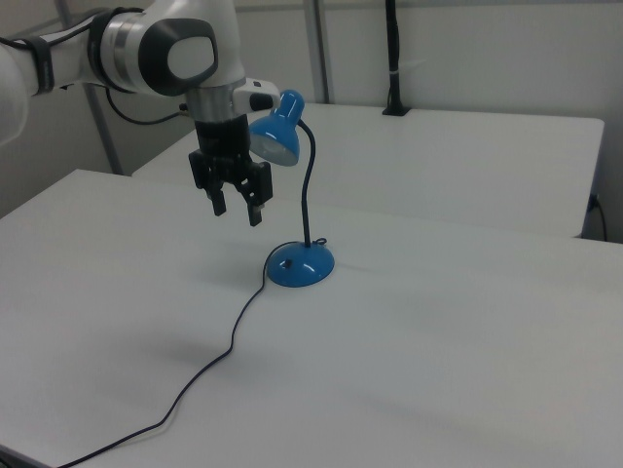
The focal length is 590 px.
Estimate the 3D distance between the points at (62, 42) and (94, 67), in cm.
4.6
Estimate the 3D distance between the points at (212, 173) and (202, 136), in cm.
7.1
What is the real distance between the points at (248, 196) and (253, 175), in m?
0.040
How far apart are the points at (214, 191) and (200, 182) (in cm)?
2.6
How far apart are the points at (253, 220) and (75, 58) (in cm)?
32.7
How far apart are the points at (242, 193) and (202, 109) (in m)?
0.139
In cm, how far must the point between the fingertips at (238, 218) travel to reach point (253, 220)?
4.4
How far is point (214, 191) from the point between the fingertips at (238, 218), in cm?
5.7
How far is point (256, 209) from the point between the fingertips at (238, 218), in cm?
5.8
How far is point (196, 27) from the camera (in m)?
0.713
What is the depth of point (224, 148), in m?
0.829
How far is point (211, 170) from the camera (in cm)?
88.0
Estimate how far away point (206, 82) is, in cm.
77.3
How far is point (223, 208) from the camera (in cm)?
94.7
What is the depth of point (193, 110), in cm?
80.7
